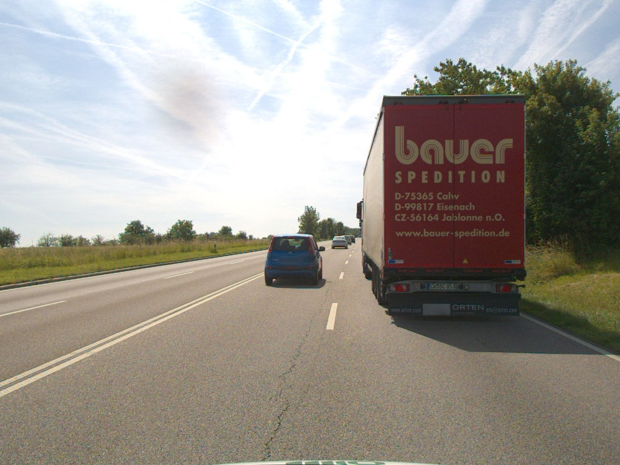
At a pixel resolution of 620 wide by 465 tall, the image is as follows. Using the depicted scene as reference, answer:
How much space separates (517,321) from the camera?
11262 mm

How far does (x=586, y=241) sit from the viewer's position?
2059 cm

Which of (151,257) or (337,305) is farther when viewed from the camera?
(151,257)

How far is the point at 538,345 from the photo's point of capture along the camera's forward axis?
8.87 meters

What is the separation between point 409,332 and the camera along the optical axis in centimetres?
1019

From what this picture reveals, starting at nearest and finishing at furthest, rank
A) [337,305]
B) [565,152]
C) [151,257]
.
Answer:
[337,305], [565,152], [151,257]

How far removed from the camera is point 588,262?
19478mm

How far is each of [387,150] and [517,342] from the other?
375 cm

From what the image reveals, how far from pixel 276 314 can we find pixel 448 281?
12.1ft

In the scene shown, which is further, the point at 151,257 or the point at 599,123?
the point at 151,257

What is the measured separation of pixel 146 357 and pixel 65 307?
21.8ft

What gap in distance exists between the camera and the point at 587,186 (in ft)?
66.8

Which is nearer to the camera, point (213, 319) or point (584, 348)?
point (584, 348)

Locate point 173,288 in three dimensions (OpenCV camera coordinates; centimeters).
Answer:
(-410, 158, 1865)

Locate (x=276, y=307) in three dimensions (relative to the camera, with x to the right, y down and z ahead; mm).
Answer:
(-712, 1544, 13480)

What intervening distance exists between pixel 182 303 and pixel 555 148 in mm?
14918

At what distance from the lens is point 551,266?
19.4 m

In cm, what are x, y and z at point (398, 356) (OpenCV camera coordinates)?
(114, 153, 809)

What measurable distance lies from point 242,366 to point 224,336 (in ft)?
7.61

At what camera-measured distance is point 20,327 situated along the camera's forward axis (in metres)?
10.7

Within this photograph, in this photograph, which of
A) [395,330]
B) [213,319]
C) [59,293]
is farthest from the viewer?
[59,293]

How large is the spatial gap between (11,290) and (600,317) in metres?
15.6

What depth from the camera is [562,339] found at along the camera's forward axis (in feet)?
30.9
